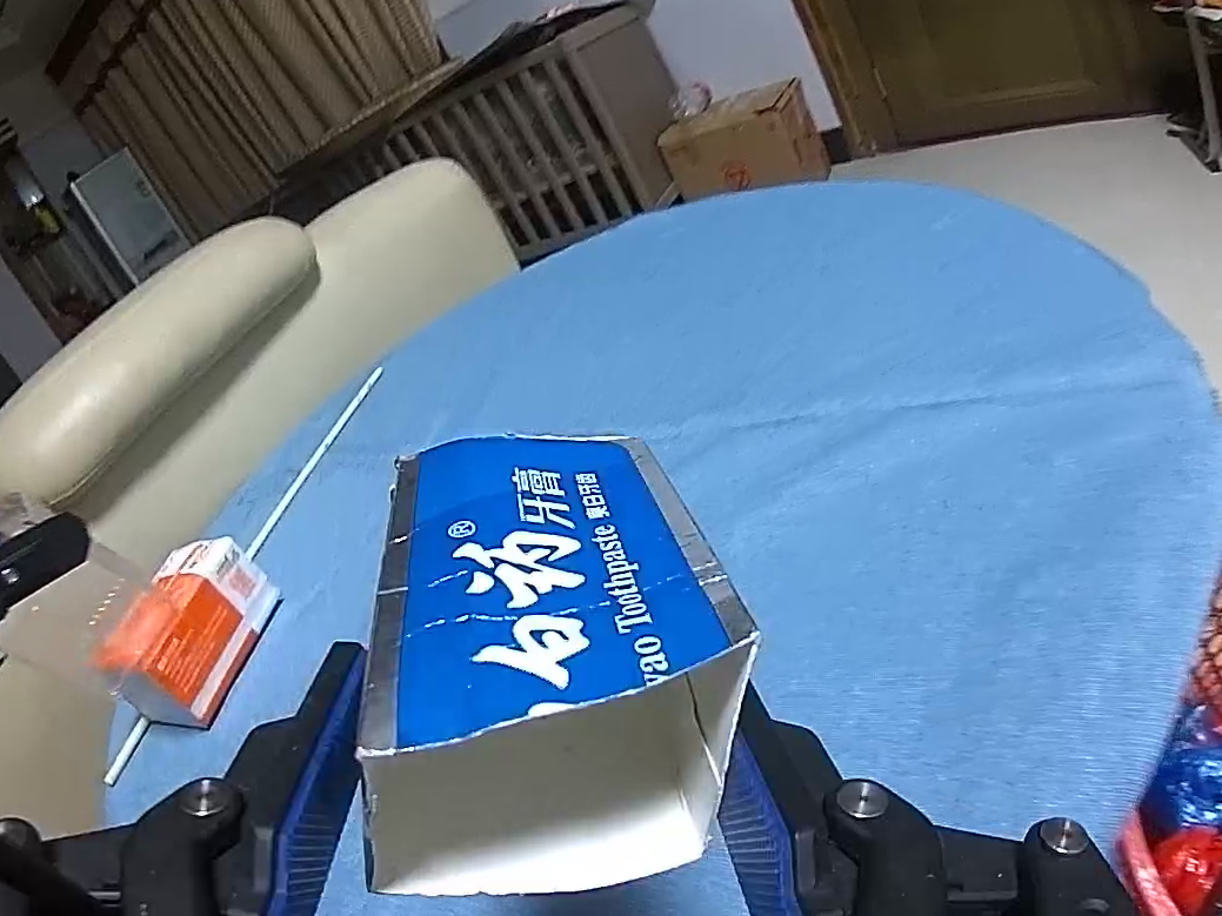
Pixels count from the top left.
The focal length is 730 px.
Question: How much distance separates the camera from the blue toothpaste box (metres)?
Answer: ~0.094 m

Question: Judging by the image, how wide do you think the blue toothpaste box is (metres)?
Answer: ~0.052 m

